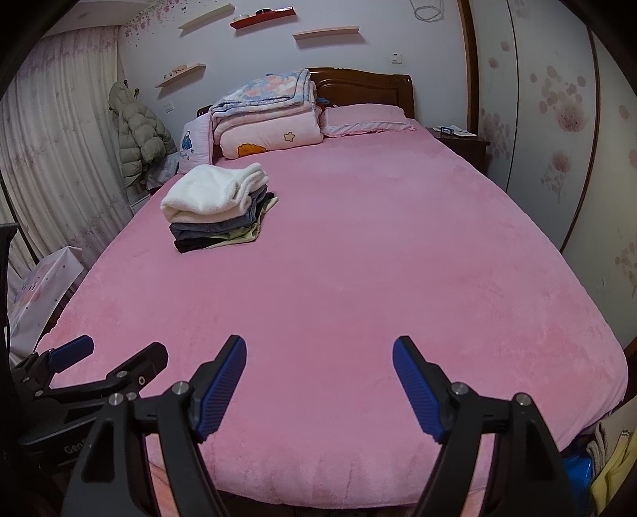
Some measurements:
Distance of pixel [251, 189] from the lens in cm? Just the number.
66.2

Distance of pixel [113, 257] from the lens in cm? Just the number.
71.6

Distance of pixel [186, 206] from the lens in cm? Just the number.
56.9

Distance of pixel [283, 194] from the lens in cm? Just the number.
80.0

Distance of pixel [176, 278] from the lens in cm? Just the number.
55.3

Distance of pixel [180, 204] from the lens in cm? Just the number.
56.5

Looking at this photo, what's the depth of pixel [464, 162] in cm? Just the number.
89.7

